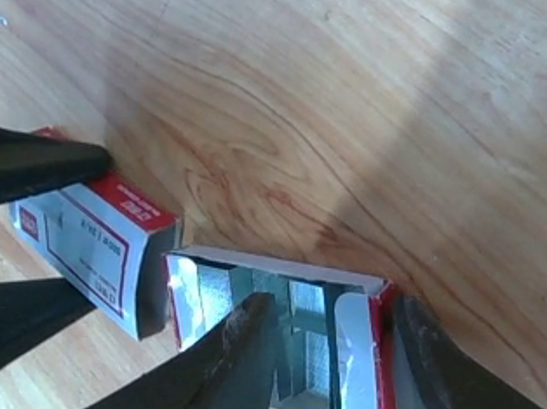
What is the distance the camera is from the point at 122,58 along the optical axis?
198 millimetres

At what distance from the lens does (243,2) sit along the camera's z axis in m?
0.161

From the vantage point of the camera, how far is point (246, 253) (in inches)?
7.13

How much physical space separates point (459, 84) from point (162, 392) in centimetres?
7.7

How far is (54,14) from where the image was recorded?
0.711ft

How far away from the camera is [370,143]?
145 mm

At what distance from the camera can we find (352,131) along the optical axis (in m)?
0.147

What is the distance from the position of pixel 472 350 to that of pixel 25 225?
159 mm

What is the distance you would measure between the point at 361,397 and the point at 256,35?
0.087 meters

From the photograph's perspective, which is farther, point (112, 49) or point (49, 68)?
point (49, 68)

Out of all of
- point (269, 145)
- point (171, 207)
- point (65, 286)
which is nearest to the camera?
point (269, 145)

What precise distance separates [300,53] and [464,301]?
0.214 feet

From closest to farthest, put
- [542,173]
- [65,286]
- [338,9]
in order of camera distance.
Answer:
[542,173], [338,9], [65,286]

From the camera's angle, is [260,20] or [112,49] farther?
[112,49]

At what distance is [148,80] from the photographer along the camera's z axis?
0.632 feet

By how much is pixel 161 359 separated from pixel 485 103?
144 mm

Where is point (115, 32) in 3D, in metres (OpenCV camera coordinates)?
(-0.043, -0.048, 0.198)

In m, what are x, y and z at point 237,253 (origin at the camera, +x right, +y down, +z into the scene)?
(-0.009, 0.013, 0.181)

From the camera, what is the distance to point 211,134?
18.0 centimetres

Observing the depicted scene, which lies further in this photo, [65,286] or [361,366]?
[65,286]

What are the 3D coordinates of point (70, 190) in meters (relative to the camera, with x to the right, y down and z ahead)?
(-0.060, -0.004, 0.212)

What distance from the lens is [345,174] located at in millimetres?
152

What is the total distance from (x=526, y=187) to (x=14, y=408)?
10.75 inches
